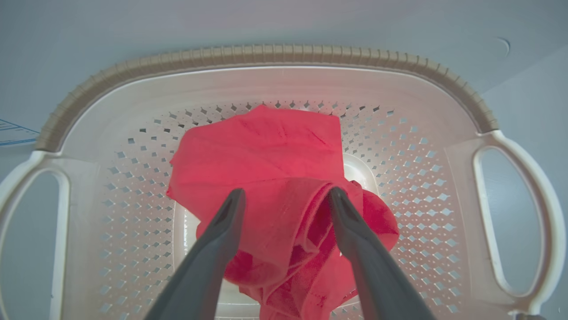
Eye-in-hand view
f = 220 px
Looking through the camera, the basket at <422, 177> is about 0.173 metres away.
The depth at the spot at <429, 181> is 0.167 metres.
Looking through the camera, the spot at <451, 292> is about 0.144 metres away.
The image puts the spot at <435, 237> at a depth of 0.163 metres.
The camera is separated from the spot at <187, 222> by 0.217 metres.
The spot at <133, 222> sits 0.174 metres from the camera.
